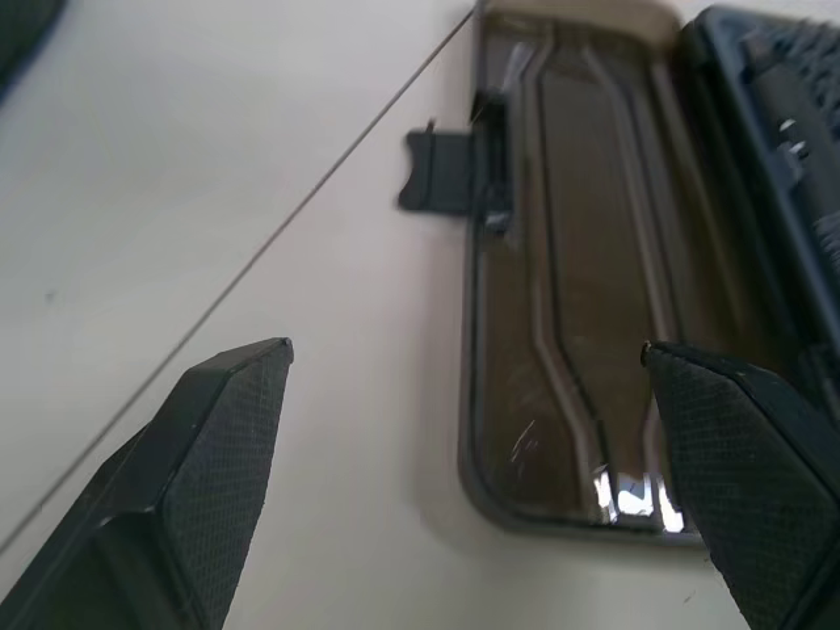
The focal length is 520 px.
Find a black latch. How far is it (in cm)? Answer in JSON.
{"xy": [460, 177], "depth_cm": 16.4}
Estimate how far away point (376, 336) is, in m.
0.13
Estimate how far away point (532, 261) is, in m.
0.14
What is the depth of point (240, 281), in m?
0.14
